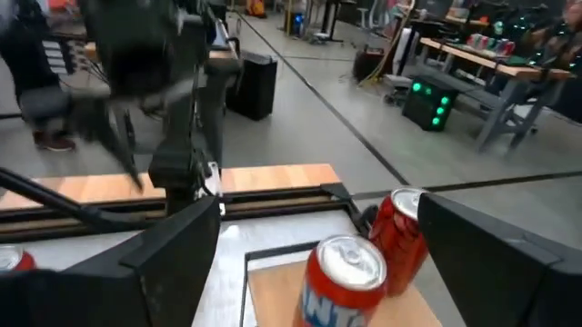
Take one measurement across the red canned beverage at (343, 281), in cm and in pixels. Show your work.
True size: about 6.3 cm
Endpoints: (304, 281), (385, 281)
Size in the image = 385 - 304 = 81 px
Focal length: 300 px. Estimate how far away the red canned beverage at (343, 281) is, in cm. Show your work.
Depth = focal length * true size / size in the image = 300 * 6.3 / 81 = 23.3 cm
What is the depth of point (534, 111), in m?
2.92
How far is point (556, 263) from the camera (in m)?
0.06
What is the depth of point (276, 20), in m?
5.96
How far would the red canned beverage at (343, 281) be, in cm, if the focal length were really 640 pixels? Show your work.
Depth = focal length * true size / size in the image = 640 * 6.3 / 81 = 49.8 cm
